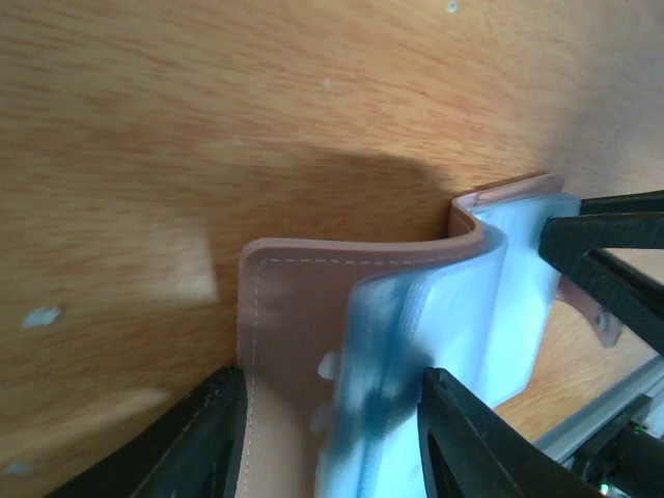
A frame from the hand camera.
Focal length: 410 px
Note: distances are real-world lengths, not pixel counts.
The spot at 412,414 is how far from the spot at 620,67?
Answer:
~17.6 centimetres
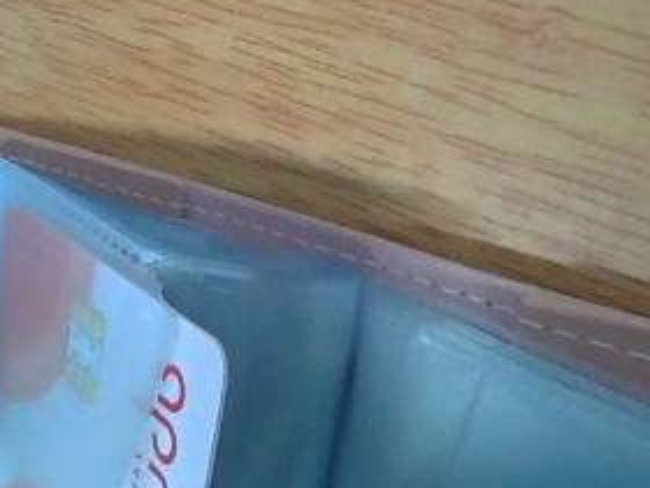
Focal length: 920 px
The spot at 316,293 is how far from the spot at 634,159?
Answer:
~3.2 centimetres
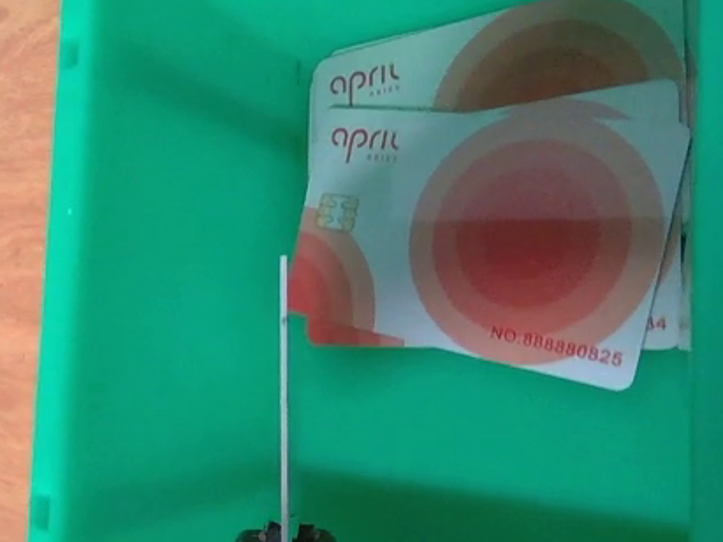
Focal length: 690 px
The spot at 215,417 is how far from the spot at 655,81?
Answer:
~11.7 centimetres
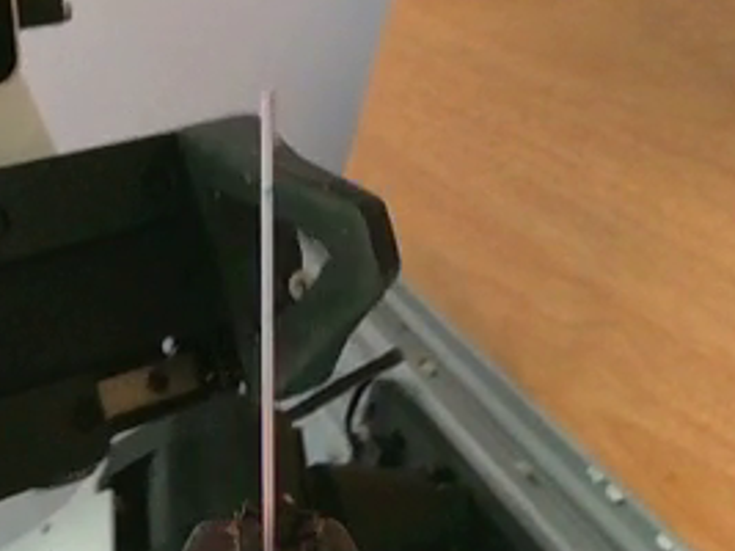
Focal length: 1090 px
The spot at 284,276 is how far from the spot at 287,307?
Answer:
~0.9 centimetres
